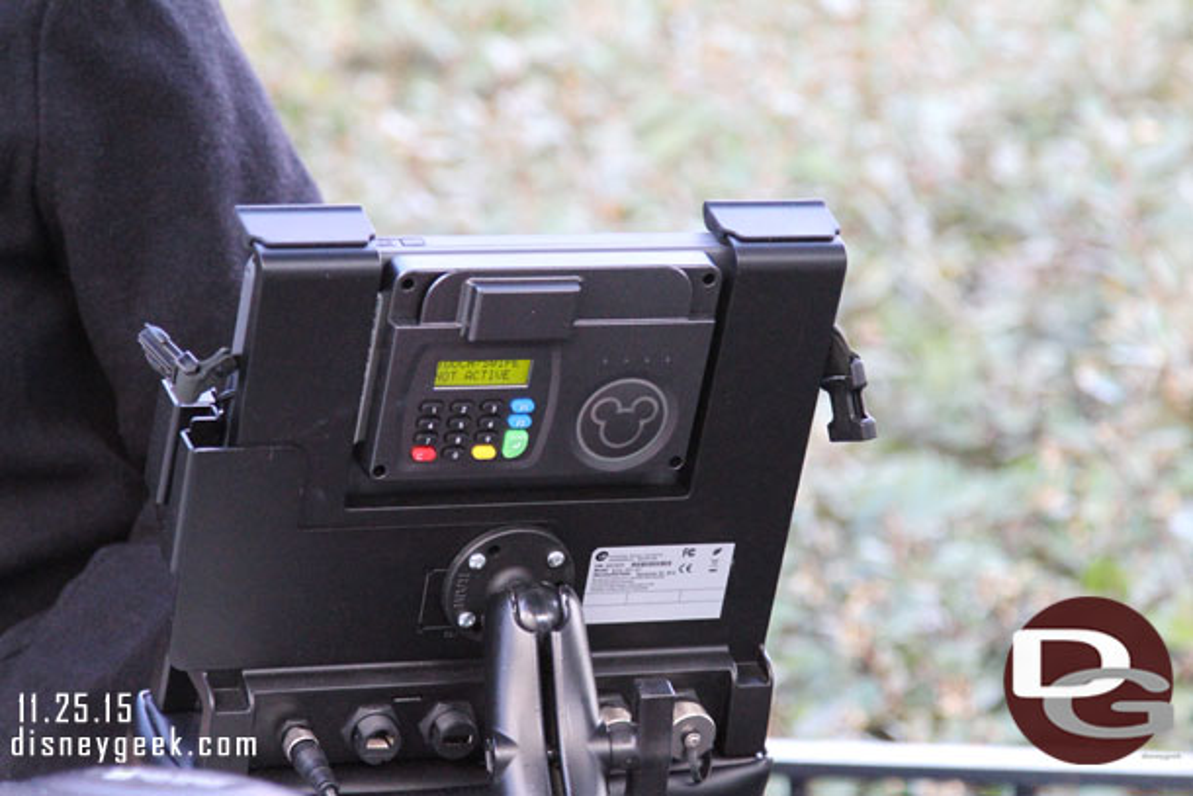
Width-wise, the mickey mouse head icon near (622, 423) comes in at 5 cm.
At full length, the lcd display screen near (482, 374) measures close to 4 cm.
From one end to the other, the white label sticker near (658, 583) is roughly 7 cm.
The distance separating the lcd display screen near (482, 374) and the contactless reader panel near (538, 368) is roughly 3 cm.
